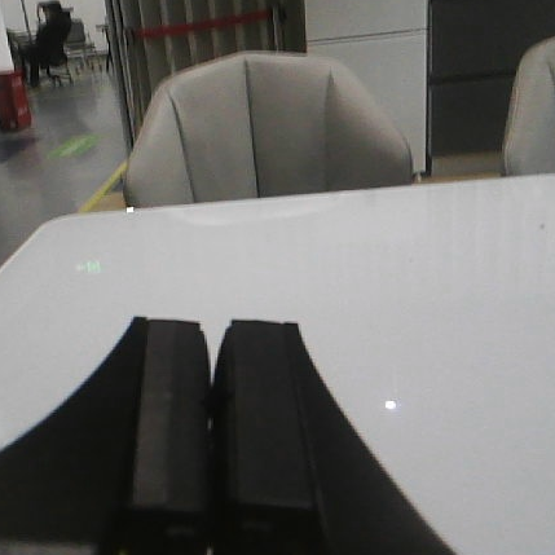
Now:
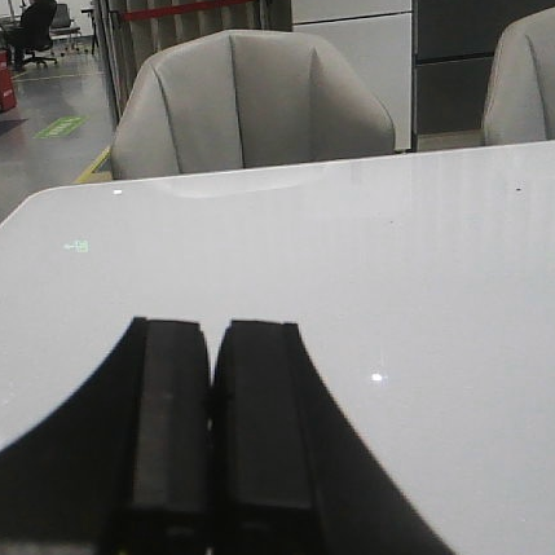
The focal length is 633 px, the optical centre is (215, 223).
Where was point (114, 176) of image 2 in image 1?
[127, 202]
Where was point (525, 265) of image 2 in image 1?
[554, 308]
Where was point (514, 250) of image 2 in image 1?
[541, 291]
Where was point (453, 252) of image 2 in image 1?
[477, 292]
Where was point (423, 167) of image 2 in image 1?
[439, 197]
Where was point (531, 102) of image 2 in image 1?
[552, 129]
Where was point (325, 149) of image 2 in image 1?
[341, 175]
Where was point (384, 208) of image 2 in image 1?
[404, 242]
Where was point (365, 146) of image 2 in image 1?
[382, 173]
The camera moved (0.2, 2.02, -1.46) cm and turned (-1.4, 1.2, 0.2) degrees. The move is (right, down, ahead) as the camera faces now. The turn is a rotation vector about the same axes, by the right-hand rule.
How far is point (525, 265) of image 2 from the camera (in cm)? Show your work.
In image 1: (554, 308)
Lens distortion: small
Without the rotation = (554, 308) rotated by (1.4, -1.2, -0.2) degrees = (536, 290)
Disparity in y = 290 − 265 = 25 px
Pixels from centre = 290 − 223 = 67 px
Depth = (focal length × move down − pixels from centre × move ahead) ÷ disparity = (633 × 2.02 − 67 × (-1.46)) ÷ 25 = (1278.66 − (-97.82)) ÷ 25 = 1376.48 ÷ 25 = 55.1 cm
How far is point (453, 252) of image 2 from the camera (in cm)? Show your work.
In image 1: (477, 292)
Lens distortion: small
Without the rotation = (477, 292) rotated by (1.4, -1.2, -0.2) degrees = (461, 275)
Disparity in y = 275 − 252 = 23 px
Pixels from centre = 275 − 223 = 52 px
Depth = (focal length × move down − pixels from centre × move ahead) ÷ disparity = (633 × 2.02 − 52 × (-1.46)) ÷ 23 = (1278.66 − (-75.92)) ÷ 23 = 1354.58 ÷ 23 = 58.9 cm
